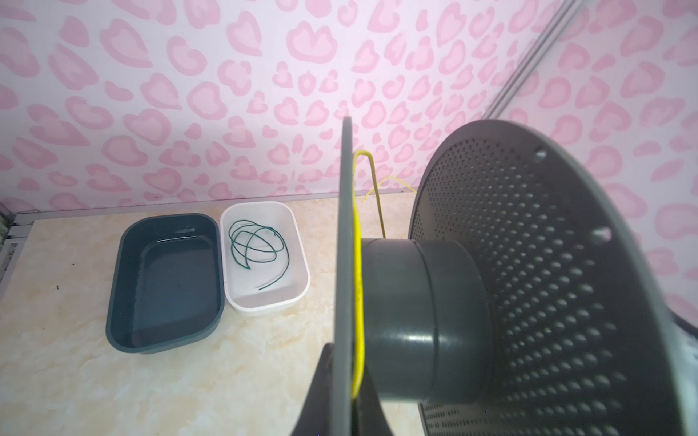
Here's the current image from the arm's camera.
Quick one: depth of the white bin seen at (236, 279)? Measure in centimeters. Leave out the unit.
52.8
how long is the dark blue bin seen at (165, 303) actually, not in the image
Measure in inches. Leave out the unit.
9.9
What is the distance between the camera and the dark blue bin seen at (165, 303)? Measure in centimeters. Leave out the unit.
46.7
